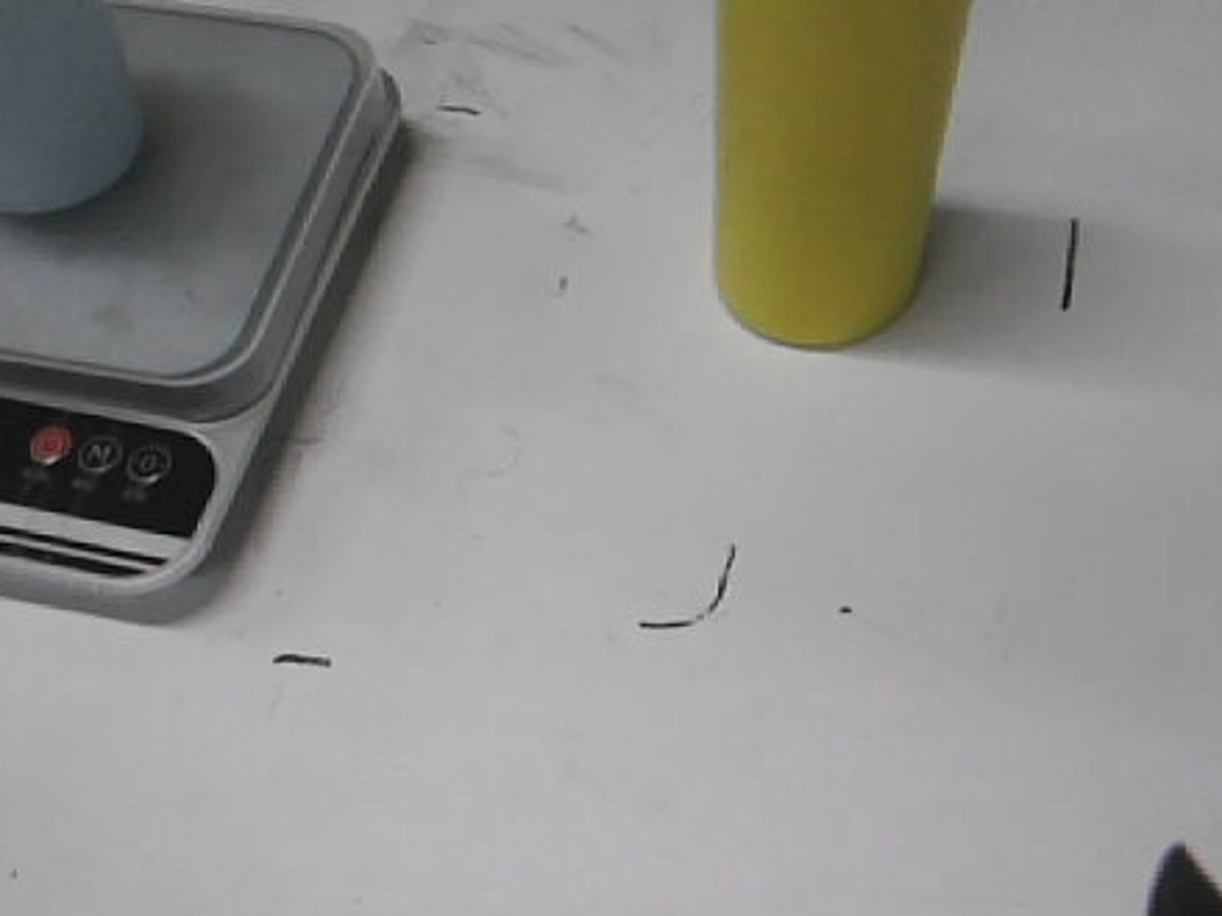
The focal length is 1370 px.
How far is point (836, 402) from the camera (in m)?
0.409
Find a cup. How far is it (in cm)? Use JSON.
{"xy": [830, 84], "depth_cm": 33.0}
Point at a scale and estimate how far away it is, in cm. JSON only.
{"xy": [34, 405], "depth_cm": 38.7}
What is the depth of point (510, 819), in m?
0.349
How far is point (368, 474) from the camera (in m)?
0.400
